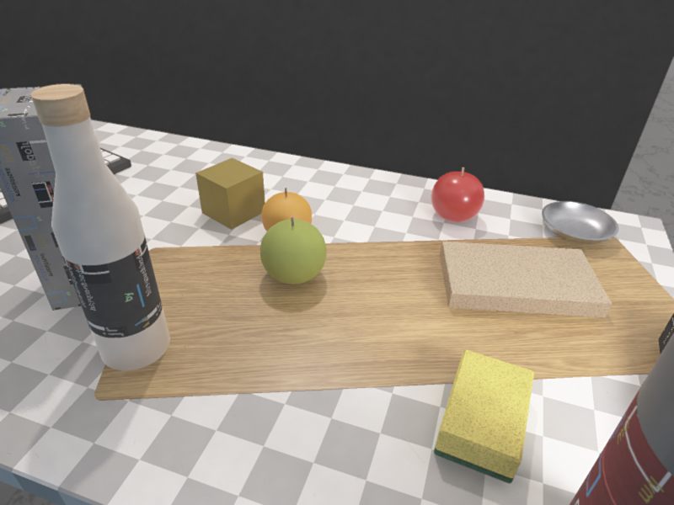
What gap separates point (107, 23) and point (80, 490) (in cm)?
103.2

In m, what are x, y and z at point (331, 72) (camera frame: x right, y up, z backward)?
(-0.011, 0.353, -0.970)

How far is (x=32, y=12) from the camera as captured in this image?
111.4 cm

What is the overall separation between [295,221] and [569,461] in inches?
12.51

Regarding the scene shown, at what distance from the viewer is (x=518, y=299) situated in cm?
48.7

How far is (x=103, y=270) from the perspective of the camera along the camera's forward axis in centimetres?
36.2

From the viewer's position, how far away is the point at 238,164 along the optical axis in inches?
24.45

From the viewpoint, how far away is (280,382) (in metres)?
0.420

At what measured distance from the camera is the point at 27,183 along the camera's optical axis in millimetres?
406

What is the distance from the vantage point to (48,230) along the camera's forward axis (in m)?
0.435

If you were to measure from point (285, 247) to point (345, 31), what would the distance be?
597mm

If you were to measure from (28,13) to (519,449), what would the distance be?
52.00 inches

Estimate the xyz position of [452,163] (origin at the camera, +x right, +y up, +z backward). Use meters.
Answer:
(0.233, 0.179, -0.995)

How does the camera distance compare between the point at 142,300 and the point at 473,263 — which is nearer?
the point at 142,300

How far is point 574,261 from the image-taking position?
0.536 m

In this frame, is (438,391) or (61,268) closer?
(438,391)

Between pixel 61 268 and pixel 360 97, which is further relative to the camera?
pixel 360 97
